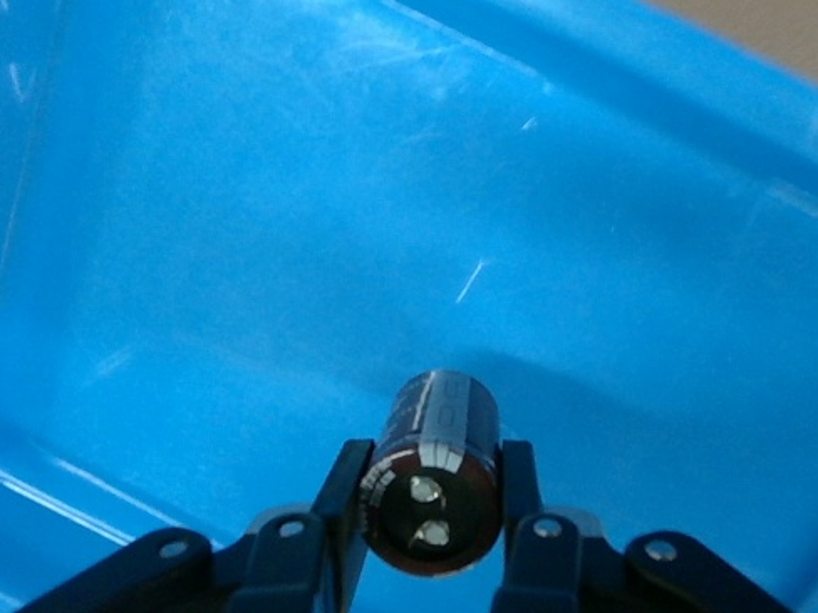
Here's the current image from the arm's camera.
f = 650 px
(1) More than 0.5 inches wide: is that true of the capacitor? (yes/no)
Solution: yes
